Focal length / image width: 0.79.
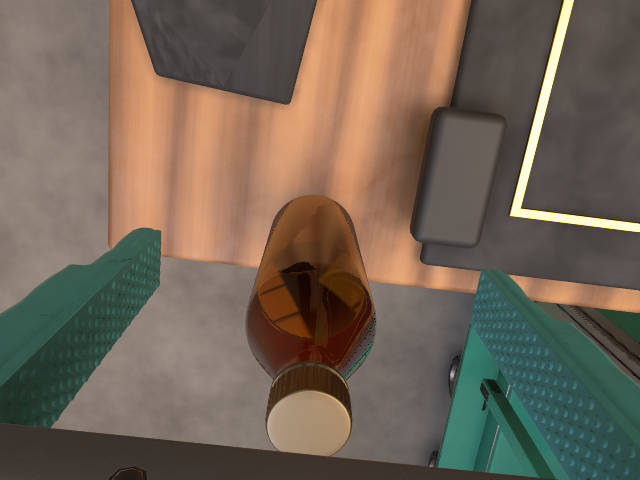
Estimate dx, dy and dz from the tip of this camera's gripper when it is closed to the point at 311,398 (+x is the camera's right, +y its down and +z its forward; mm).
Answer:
(-3, 42, -25)

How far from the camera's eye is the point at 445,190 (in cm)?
36.5

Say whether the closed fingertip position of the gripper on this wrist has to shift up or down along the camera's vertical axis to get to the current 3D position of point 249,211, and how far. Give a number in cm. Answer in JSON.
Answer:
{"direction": "up", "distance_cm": 3.8}

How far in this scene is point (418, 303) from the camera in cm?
125.5

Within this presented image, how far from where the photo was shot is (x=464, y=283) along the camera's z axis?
1.407 ft

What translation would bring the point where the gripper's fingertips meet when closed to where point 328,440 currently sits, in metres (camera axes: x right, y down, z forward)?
(0.003, 0.059, -0.020)

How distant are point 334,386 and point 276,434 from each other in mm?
27

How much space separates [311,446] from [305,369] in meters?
0.03

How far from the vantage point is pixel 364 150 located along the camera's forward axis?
0.39m

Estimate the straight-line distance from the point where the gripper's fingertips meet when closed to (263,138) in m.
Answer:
0.21

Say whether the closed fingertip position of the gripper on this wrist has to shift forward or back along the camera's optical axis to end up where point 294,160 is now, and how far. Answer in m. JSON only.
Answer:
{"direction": "forward", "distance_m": 0.189}

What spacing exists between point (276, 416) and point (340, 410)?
2.3cm

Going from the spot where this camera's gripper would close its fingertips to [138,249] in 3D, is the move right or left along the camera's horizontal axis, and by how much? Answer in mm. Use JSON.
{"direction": "left", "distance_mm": 63}

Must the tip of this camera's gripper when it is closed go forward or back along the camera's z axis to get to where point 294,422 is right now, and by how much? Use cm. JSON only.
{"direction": "back", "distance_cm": 2.2}

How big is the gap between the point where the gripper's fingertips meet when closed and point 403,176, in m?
0.21

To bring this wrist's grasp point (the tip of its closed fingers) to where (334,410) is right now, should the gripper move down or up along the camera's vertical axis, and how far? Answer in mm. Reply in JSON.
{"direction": "down", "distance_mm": 46}

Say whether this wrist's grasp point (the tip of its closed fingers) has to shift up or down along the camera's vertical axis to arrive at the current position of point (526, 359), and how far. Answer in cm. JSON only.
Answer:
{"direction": "down", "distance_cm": 2.2}

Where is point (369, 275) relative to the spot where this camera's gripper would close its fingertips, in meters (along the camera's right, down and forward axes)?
(0.041, 0.015, 0.218)

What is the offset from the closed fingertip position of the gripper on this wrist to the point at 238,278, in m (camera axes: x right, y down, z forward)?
(-0.197, 0.078, 1.024)

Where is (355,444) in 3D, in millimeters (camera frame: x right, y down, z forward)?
(96, 554, 1380)
